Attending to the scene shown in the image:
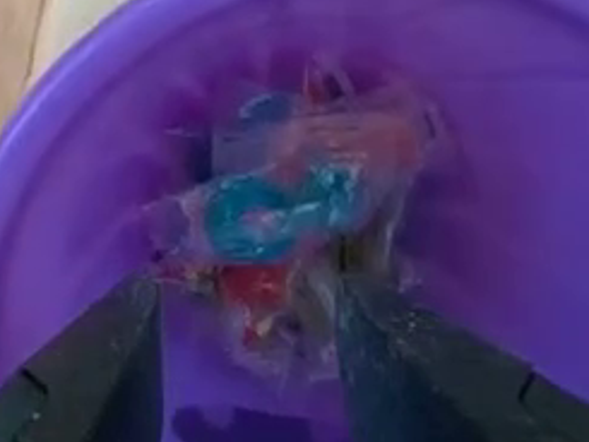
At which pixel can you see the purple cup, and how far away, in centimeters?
(561,212), 20.1 centimeters

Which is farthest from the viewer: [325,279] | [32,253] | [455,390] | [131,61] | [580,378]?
[325,279]

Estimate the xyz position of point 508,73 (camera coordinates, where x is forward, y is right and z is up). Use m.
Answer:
(0.174, 0.045, 0.032)

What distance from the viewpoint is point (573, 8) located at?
0.452ft

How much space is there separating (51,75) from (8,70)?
140 millimetres

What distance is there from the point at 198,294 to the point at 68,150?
118mm

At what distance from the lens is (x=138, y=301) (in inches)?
3.68

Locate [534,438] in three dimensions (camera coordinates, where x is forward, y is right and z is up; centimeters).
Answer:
(6.8, 1.9, -1.7)

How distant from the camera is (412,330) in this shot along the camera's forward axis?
0.089 m

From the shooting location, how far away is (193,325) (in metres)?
0.254

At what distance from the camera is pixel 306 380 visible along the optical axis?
261 millimetres

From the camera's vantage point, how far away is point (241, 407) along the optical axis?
0.255 metres

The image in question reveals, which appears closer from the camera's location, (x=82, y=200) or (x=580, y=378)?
(x=82, y=200)

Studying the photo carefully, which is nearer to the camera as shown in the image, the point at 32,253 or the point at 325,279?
the point at 32,253

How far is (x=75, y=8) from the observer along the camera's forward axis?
0.825 ft

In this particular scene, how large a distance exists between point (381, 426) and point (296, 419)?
169 mm

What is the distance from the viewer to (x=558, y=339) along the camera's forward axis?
0.706 feet

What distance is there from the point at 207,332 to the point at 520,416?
19.2 cm
